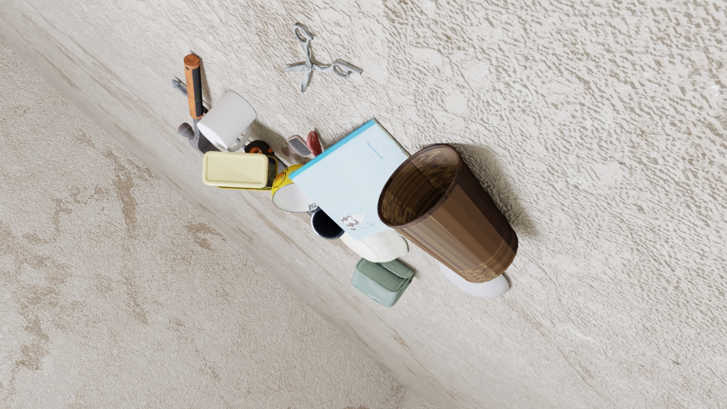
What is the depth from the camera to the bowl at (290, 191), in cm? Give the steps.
Opposite edges: (295, 164), (295, 212)
True size across the line of sight ≈ 10.0 cm
Size in the image = 212 - 164 = 48 px
Focal length ≈ 520 px
Depth = focal length · true size / size in the image = 520 · 10.0 / 48 = 108.3 cm
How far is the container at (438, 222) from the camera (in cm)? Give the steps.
Opposite edges: (395, 169), (516, 253)
True size across the line of sight ≈ 20.0 cm
Size in the image = √((516 - 395)² + (253 - 169)²) = 147 px
Depth = focal length · true size / size in the image = 520 · 20.0 / 147 = 70.7 cm
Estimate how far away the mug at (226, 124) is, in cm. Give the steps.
Opposite edges: (249, 103), (211, 143)
True size across the line of sight ≈ 11.0 cm
Size in the image = √((249 - 211)² + (143 - 103)²) = 55 px
Depth = focal length · true size / size in the image = 520 · 11.0 / 55 = 104.0 cm
